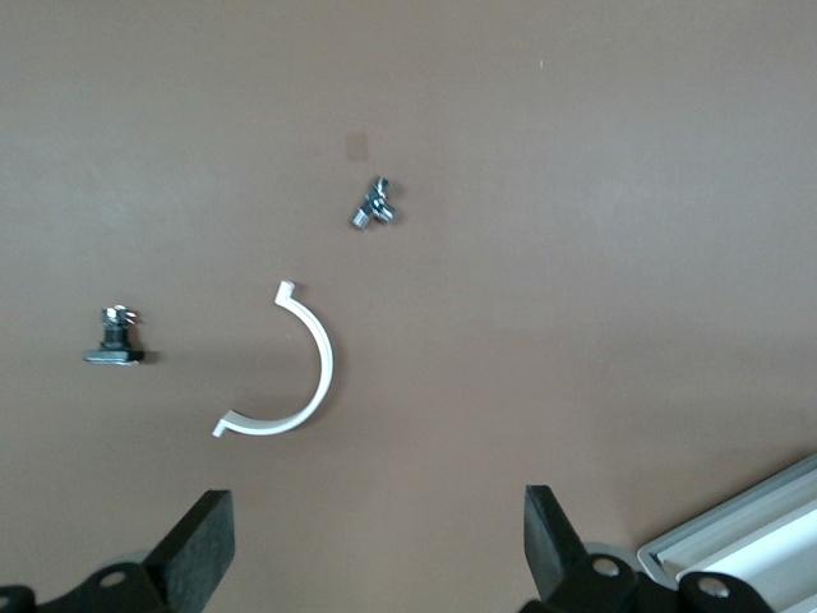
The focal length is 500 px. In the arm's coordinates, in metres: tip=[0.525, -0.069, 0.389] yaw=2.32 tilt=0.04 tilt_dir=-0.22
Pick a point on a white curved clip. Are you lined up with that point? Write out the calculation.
White curved clip: pixel (326, 364)
Going straight down, the gripper lands at: (416, 327)
Offset right in the image ≈ -0.101 m
Offset up in the image ≈ -0.038 m
Image right, in the arm's axes = (cos(yaw), sin(yaw)) = (cos(2.32), sin(2.32)) = (-0.681, 0.732)
Image up, in the arm's axes = (-sin(yaw), cos(yaw)) = (-0.732, -0.681)
Move = offset right × image right + offset up × image up = -0.101 × (-0.681, 0.732) + (-0.038) × (-0.732, -0.681) = (0.097, -0.048) m
Target = tip + move = (0.525, -0.069) + (0.097, -0.048) = (0.622, -0.117) m
Length of the move = √(0.097² + (-0.048)²) = 0.108 m
Lined up (within 0.02 m)? 0.108 ≥ 0.02, so no
